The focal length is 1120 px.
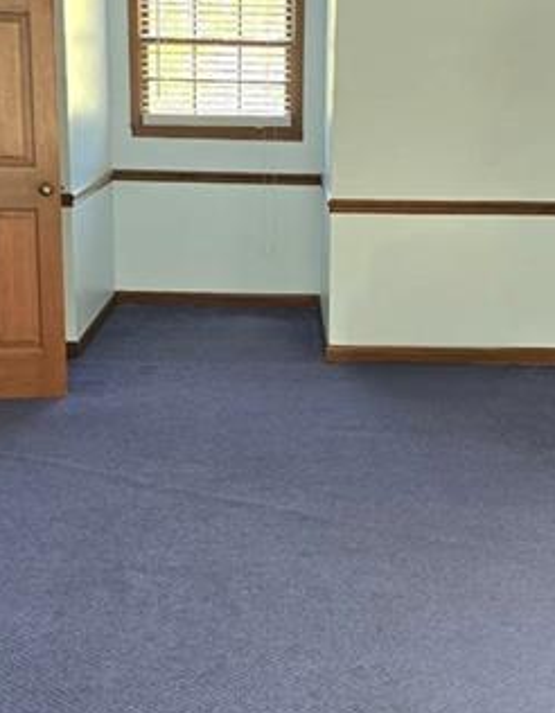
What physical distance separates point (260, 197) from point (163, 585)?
4014 millimetres

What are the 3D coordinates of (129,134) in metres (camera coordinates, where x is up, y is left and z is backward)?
(1.33, 0.88, -6.79)

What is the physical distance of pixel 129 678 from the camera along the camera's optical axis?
8.88ft

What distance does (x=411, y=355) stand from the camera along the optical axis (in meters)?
5.62

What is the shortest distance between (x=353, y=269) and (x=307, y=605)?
2696 mm

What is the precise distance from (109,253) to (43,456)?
270 centimetres

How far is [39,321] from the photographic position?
4.90 m

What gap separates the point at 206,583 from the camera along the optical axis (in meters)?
3.21

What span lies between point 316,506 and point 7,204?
77.9 inches

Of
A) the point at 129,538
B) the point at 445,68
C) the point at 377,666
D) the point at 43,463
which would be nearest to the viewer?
the point at 377,666

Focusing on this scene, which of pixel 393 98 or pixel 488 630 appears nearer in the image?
pixel 488 630

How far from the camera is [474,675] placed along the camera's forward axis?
8.93 feet

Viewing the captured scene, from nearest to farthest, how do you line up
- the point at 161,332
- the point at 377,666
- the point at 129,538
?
the point at 377,666 < the point at 129,538 < the point at 161,332

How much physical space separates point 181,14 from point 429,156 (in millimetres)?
2097

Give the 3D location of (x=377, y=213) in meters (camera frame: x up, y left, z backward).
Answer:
(0.69, -0.49, -5.45)

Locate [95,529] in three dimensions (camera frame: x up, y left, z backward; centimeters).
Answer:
(-55, 57, -358)

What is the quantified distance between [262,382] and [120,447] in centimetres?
110

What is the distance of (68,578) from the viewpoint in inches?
127

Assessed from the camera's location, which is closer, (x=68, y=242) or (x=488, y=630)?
(x=488, y=630)

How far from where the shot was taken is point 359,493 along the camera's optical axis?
12.8ft

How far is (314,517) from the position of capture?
3.68m

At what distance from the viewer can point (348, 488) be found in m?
3.94

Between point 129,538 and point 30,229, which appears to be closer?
point 129,538
